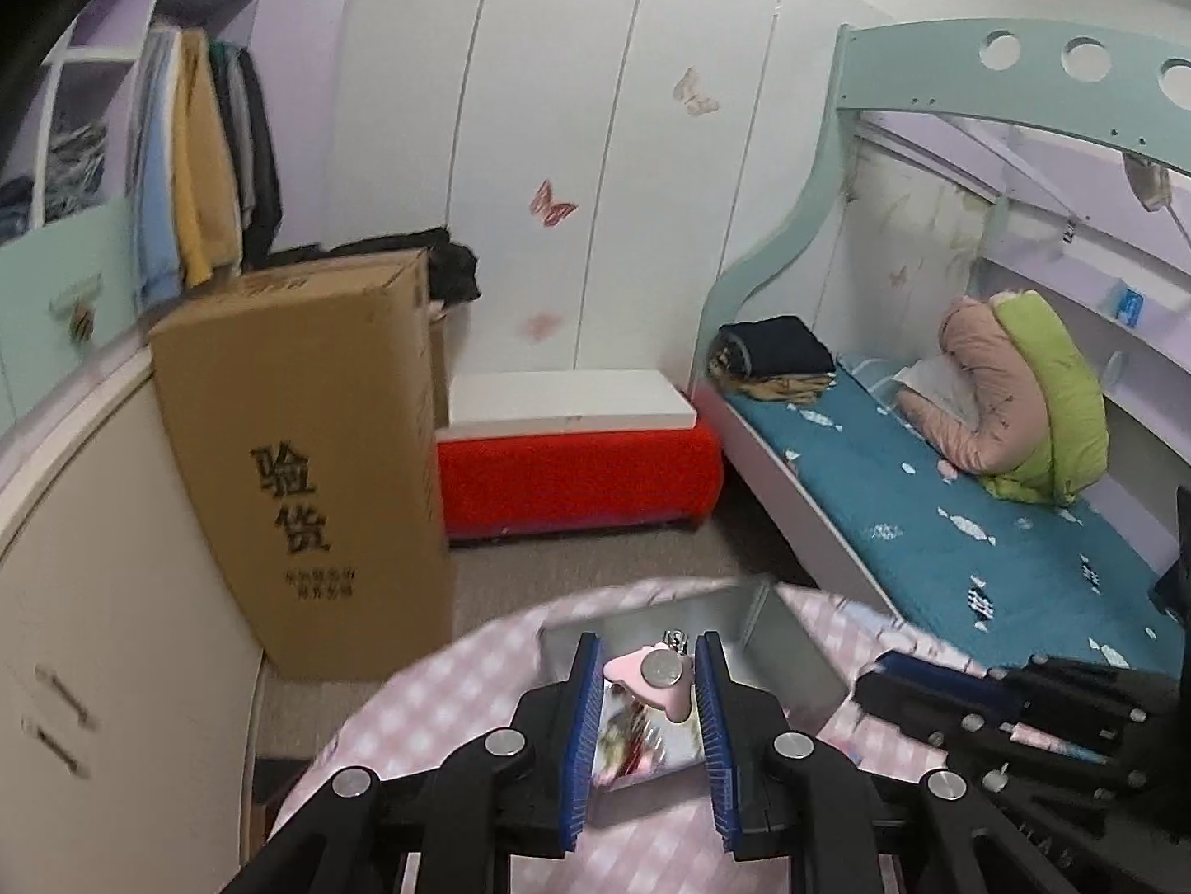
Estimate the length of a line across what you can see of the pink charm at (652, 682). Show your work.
Real size: about 1.6 cm
Edge pixels: (640, 701), (672, 651)
Size in pixels = sqrt((672 - 640)^2 + (701 - 651)^2) = 59 px
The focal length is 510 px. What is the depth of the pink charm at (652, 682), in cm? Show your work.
Distance = focal length * real size / size in pixels = 510 * 1.6 / 59 = 13.8 cm
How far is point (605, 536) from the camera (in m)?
1.513
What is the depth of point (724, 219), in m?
1.321
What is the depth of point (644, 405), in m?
1.359
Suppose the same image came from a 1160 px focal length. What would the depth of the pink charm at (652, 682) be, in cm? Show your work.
Distance = focal length * real size / size in pixels = 1160 * 1.6 / 59 = 31.5 cm
